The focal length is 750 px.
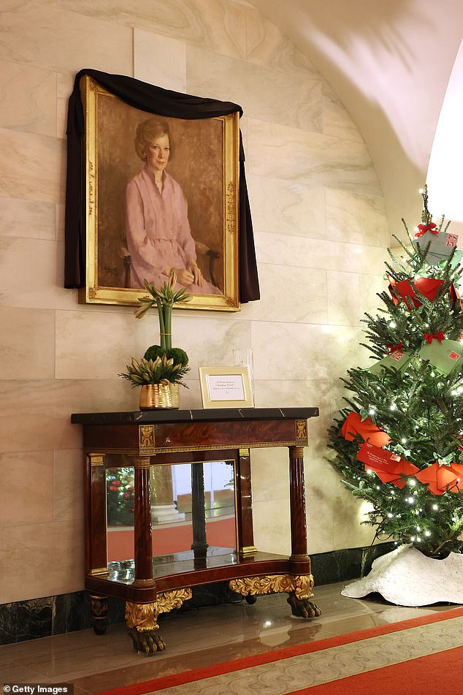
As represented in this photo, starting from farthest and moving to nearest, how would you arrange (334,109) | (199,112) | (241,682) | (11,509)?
(334,109) → (199,112) → (11,509) → (241,682)

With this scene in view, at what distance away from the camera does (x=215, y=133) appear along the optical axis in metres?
4.61

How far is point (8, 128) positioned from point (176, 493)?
82.5 inches

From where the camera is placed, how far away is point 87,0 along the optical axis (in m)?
4.25

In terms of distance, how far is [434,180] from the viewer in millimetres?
5301

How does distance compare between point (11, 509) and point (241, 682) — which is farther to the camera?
point (11, 509)

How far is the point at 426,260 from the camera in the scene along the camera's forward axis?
15.3 feet

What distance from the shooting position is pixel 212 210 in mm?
4562

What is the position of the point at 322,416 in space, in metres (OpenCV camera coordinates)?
(0.61, 0.46, 4.99)

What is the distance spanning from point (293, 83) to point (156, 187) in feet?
4.71

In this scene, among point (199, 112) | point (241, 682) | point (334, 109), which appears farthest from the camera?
point (334, 109)

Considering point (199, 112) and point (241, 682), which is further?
point (199, 112)

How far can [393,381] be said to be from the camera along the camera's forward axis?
4578mm

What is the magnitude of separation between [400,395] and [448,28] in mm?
2136

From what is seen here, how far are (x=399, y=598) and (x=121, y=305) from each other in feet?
7.38

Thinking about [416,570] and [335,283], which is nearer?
[416,570]

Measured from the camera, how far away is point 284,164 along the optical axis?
16.4 feet

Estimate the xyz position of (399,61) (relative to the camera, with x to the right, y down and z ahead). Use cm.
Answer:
(106, -181, 473)

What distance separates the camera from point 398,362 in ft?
14.9

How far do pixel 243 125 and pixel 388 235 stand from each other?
1.42 m

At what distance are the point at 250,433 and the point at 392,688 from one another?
1447mm

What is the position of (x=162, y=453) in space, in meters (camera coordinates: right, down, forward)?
(-0.35, 0.54, 3.81)

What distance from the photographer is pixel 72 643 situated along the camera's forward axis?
358 cm
